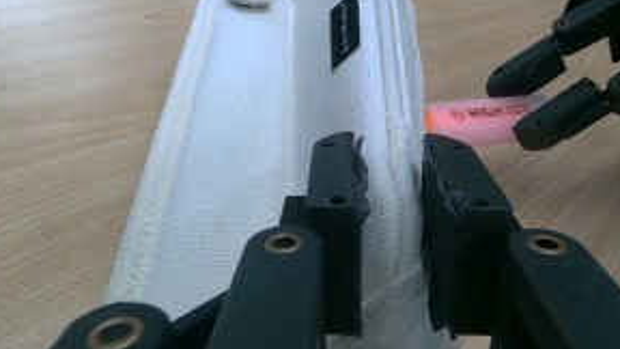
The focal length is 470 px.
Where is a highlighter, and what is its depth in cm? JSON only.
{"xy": [474, 121], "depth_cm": 21.6}
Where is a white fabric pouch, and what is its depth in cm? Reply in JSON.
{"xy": [237, 128], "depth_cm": 21.1}
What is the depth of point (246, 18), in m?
0.26
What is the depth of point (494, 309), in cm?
8.4
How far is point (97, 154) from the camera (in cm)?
19.7
